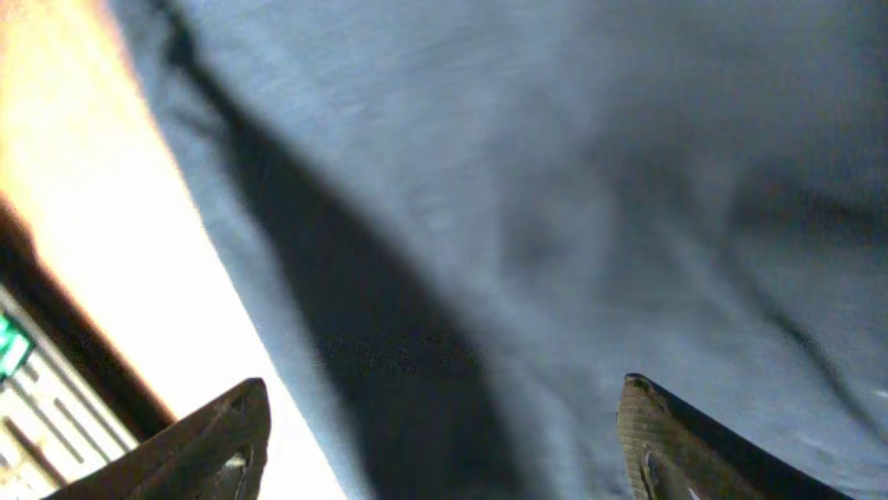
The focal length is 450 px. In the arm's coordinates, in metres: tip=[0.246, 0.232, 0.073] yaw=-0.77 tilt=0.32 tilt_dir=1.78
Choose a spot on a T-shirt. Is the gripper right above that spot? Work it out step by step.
T-shirt: at (541, 196)
Where the gripper would land: (500, 283)
Offset right in the image ≈ 0.013 m
Offset up in the image ≈ 0.035 m
Image right, in the arm's axes = (cos(yaw), sin(yaw)) = (cos(-0.77), sin(-0.77)) = (0.718, -0.696)
Image up, in the arm's axes = (-sin(yaw), cos(yaw)) = (0.696, 0.718)
Move = offset right × image right + offset up × image up = 0.013 × (0.718, -0.696) + 0.035 × (0.696, 0.718) = (0.034, 0.016) m
New position = tip + move = (0.246, 0.232) + (0.034, 0.016) = (0.280, 0.248) m
Distance to move = √(0.034² + 0.016²) = 0.038 m
Lined up (within 0.02 m)? 0.038 ≥ 0.02, so no
